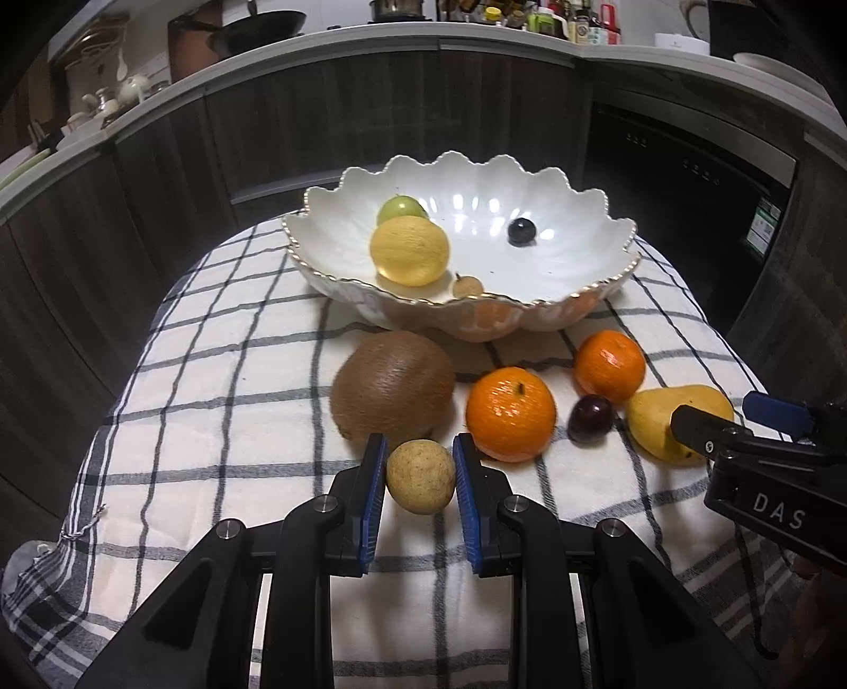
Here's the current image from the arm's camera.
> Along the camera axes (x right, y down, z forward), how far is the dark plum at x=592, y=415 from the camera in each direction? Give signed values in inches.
3.6, 1.1, 6.0
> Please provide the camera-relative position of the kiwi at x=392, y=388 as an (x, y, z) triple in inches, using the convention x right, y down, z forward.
-0.5, 0.5, 5.6
